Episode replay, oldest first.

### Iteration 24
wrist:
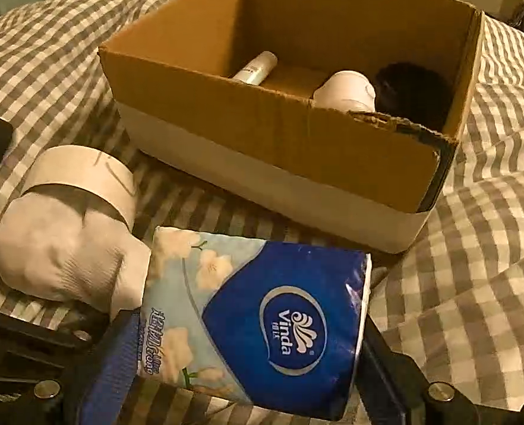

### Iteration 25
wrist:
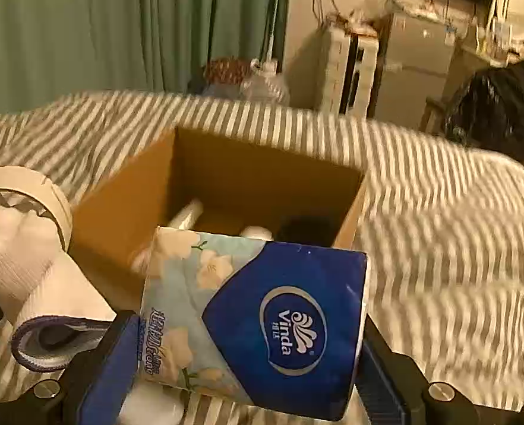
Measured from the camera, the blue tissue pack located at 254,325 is 9.8 cm away.
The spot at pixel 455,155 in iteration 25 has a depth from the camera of 58.6 cm.
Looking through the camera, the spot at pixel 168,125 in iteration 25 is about 54.9 cm away.
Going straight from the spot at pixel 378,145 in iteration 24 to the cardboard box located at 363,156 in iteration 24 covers 1.0 cm.
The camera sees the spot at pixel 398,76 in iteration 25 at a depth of 180.8 cm.
